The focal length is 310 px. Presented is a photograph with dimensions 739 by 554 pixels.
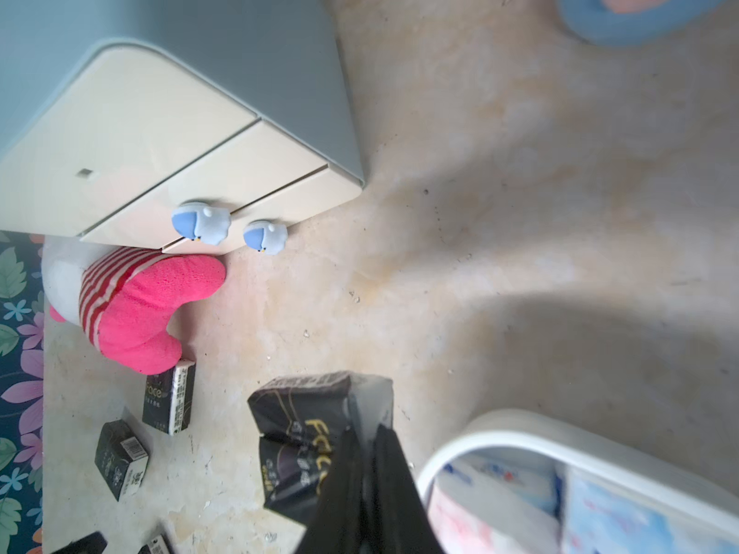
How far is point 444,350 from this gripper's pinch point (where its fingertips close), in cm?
12.3

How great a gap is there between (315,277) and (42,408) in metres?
0.60

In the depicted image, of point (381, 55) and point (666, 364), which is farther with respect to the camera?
point (381, 55)

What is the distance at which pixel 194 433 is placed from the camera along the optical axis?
305mm

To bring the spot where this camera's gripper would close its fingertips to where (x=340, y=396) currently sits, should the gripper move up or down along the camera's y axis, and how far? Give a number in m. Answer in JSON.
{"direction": "up", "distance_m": 0.017}

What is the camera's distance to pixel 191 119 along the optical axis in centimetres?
12.0

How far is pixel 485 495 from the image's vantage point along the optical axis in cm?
14.4

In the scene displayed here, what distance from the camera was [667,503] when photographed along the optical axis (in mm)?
116

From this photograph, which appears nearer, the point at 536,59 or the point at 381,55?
the point at 536,59

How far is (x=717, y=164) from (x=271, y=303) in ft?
0.94

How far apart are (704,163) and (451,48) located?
15.2cm

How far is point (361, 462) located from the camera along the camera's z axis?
8.1 cm

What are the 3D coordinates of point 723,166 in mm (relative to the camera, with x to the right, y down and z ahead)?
(170, -50, 157)

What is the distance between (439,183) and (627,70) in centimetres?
11.0

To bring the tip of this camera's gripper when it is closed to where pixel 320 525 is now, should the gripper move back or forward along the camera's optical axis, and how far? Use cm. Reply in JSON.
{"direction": "back", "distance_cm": 3.5}

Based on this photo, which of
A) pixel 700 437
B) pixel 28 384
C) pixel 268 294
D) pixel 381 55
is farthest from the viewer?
pixel 28 384

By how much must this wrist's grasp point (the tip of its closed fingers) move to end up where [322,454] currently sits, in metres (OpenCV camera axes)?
(-0.011, 0.003, 0.001)

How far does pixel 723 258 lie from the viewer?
0.511ft

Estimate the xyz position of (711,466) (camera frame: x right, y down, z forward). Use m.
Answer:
(0.162, 0.084, 0.156)

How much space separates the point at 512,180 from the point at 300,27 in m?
0.16

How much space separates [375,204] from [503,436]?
0.15 metres

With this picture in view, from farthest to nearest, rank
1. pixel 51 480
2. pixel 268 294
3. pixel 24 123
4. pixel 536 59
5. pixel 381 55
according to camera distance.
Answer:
pixel 51 480 → pixel 268 294 → pixel 381 55 → pixel 536 59 → pixel 24 123

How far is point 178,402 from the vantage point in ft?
0.95

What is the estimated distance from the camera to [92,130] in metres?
0.11

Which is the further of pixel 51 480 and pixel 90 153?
pixel 51 480

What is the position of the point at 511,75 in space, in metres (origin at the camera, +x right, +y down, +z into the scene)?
(0.087, -0.116, 0.195)

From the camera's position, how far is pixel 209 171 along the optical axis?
0.507 ft
